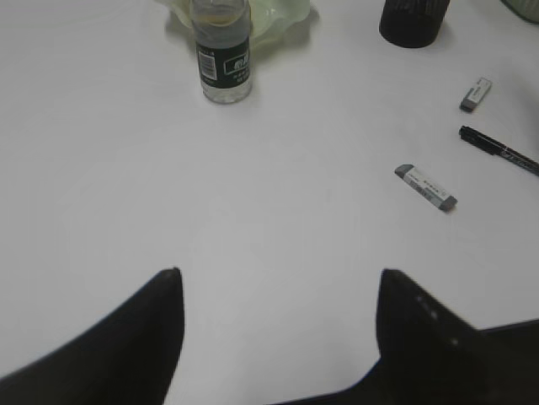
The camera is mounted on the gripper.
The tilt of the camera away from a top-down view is 33°.
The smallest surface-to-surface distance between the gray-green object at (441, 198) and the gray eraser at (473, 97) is 4.7 inches.
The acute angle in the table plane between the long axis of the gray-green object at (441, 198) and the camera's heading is 39°.
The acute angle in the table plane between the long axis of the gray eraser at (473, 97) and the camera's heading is 39°.
